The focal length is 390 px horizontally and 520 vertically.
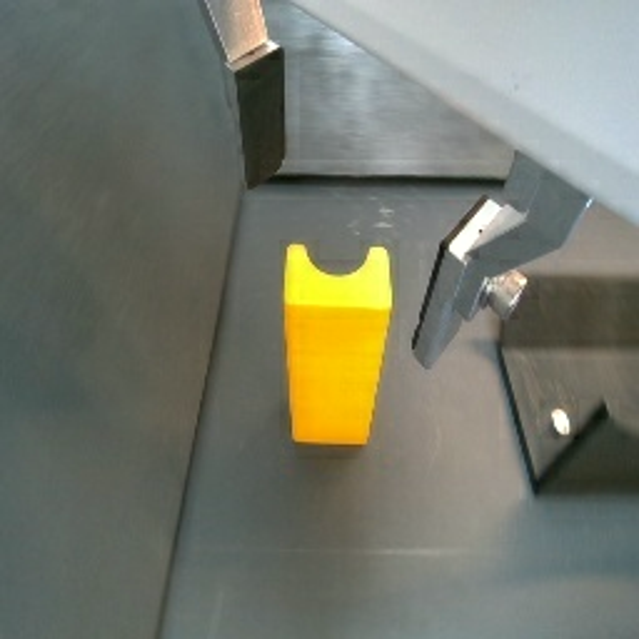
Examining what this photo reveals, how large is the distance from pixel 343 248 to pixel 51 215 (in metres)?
0.208

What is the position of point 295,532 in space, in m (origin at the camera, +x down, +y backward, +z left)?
(0.090, -0.221, 0.009)

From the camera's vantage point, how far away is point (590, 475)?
0.211 meters

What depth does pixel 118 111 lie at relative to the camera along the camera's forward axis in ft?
0.887

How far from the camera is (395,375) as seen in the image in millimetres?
271

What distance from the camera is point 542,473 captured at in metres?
0.223

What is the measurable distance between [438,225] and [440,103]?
89 millimetres

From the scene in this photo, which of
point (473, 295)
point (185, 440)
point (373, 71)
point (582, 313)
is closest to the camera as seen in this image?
point (473, 295)

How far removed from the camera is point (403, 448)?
0.246m

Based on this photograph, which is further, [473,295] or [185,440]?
[185,440]

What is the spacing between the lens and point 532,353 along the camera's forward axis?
272 mm

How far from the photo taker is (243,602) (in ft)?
0.669

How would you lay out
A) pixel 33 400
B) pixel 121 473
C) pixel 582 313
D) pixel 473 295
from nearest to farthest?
pixel 473 295 → pixel 33 400 → pixel 121 473 → pixel 582 313

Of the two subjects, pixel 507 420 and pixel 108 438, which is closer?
pixel 108 438

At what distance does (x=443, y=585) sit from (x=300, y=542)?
0.257 ft

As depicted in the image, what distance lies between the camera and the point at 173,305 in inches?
10.13

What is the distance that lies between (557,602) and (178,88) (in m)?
0.377

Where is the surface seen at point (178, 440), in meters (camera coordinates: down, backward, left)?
(0.053, -0.231, 0.079)

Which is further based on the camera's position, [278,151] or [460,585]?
[460,585]

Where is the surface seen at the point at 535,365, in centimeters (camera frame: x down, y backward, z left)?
(2.3, -26.7, -15.4)

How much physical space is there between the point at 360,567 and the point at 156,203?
220 millimetres

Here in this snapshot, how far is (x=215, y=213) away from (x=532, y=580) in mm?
285

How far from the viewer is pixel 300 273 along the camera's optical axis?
17.9 centimetres
